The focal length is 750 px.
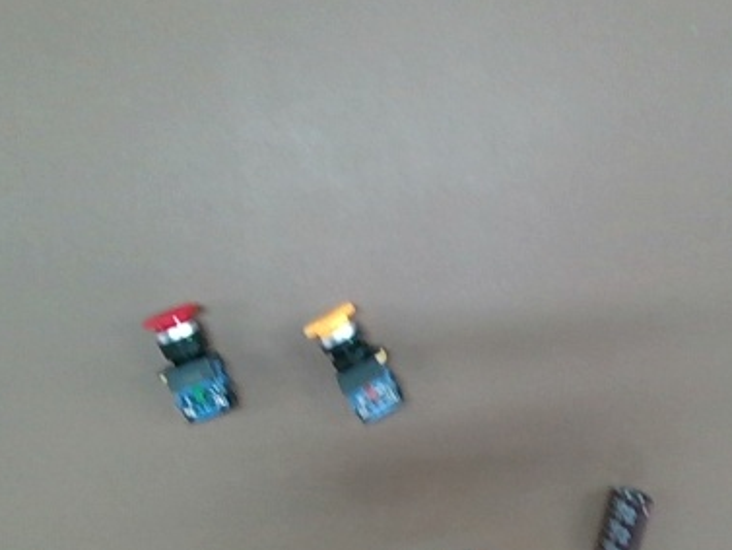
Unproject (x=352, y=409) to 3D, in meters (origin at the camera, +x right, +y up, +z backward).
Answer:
(-0.009, -0.098, -0.545)

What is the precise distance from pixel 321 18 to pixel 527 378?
28.8cm

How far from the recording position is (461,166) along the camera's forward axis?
1.735 feet

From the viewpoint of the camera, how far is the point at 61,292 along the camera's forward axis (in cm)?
55.2

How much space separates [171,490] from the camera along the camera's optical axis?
55.7 cm

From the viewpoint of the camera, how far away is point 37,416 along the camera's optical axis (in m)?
0.56

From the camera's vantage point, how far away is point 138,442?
556 millimetres

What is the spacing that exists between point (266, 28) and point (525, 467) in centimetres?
35.9

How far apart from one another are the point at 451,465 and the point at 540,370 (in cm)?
9.6

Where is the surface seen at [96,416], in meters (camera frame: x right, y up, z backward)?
(-0.192, -0.103, -0.557)

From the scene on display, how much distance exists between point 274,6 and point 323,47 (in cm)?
4.1

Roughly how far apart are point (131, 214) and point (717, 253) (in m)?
0.42

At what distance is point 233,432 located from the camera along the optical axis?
1.809ft

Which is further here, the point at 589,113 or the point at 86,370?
the point at 86,370

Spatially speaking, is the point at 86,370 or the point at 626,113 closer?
the point at 626,113

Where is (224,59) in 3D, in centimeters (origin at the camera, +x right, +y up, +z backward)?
(-9.4, 14.5, -53.4)

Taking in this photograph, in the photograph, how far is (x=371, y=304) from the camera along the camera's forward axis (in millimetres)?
539

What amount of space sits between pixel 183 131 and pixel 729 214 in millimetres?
388

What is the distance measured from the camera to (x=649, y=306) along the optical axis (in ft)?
1.73

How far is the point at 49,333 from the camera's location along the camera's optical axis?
1.820ft
